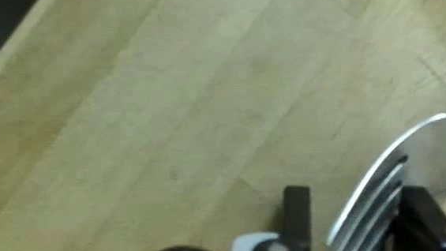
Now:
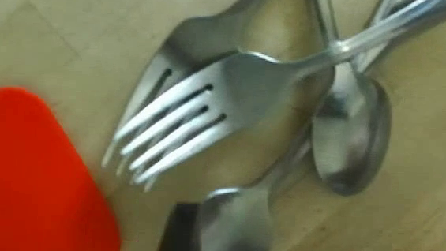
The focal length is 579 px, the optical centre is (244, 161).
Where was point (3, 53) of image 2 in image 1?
[220, 241]
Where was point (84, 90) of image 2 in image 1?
out of view
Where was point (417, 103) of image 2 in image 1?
out of view
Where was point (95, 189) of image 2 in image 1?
out of view
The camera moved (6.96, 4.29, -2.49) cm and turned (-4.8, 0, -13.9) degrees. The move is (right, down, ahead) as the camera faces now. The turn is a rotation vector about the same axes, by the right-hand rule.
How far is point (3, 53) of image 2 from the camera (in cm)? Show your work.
In image 1: (220, 241)
Lens distortion: small
With the camera's turn undone = (220, 241) rotated by (4.8, 0, 13.9) degrees = (208, 184)
Disparity in x = 208 − 3 = 205 px
Pixels from centre = 208 − 244 = -36 px
Depth = (focal length × move right − pixels from centre × move ahead) / disparity = (579 × 6.96 − (-36) × (-2.49)) / 205 = (4029.84 − 89.64) / 205 = 3940.2 / 205 = 19.2 cm
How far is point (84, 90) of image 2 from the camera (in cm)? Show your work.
In image 1: out of view, so can't triangulate
Estimated depth ≈ 20.3 cm
